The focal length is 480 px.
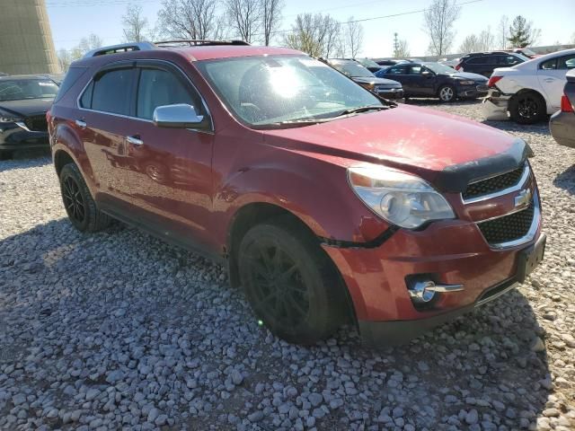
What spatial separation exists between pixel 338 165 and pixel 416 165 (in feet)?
1.29

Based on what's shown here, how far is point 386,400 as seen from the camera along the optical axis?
2.48 meters

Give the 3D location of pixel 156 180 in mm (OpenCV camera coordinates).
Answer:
(-1008, -267, 3680)

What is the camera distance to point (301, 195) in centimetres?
255

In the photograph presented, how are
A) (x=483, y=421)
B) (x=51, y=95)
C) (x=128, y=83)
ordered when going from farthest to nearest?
(x=51, y=95), (x=128, y=83), (x=483, y=421)

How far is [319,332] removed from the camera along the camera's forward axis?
9.07ft

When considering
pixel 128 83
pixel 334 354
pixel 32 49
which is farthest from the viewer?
pixel 32 49

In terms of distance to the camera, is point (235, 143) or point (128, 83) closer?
point (235, 143)

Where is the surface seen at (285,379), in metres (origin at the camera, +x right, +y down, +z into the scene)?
(-0.01, 0.93, 2.70)

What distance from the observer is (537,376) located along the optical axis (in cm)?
256

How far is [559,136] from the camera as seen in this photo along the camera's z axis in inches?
243

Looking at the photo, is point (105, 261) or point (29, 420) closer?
point (29, 420)

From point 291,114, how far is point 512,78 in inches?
347

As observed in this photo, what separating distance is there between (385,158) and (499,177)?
64cm

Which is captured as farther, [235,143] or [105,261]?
[105,261]

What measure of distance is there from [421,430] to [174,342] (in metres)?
1.63

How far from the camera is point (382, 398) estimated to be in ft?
8.18

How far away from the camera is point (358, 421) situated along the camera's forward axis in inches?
92.5

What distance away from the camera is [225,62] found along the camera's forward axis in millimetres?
3594

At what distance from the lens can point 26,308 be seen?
3752mm

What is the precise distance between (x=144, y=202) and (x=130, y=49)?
1.66 metres

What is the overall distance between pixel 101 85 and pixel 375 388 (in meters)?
3.67

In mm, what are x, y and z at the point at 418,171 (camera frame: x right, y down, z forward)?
(655, -223, 2391)
